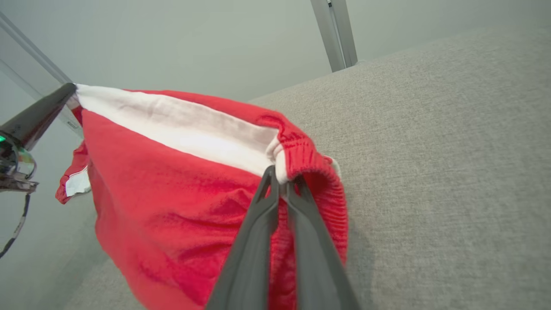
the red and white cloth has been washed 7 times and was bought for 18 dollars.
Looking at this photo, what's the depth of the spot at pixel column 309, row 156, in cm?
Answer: I'd estimate 9.5 cm.
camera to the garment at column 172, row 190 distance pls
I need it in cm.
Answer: It's roughly 14.1 cm from the lens.
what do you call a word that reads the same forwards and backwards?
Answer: a word like that is called a palindrome.
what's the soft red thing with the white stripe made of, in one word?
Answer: fabric
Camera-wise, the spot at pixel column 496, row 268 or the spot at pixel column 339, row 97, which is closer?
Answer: the spot at pixel column 496, row 268
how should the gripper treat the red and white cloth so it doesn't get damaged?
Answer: hold it firmly but gently and move slowly so the fabric doesn't stretch or tear.
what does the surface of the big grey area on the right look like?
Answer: it has a fine, speckled texture, a bit like woven fabric or carpet.
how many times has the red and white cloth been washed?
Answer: 7 times
